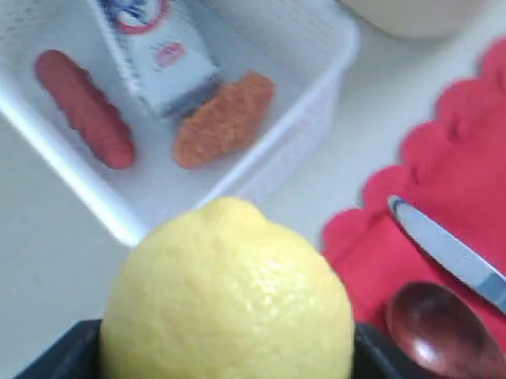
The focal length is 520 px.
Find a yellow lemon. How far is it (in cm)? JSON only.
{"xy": [228, 354], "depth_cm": 9.1}
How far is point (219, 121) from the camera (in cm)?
29.5
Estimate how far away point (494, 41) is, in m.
0.316
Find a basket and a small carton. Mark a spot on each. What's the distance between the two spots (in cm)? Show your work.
Basket: pixel (234, 148), depth ≈ 30.5 cm
Small carton: pixel (151, 48), depth ≈ 29.7 cm
Offset in the image plane ≈ 7.3 cm
Depth offset = 30.5 − 29.7 = 0.8 cm
Total distance = √(offset in the image plane² + depth offset²) = √(7.3² + 0.8²) = 7.3 cm
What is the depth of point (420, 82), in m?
0.318
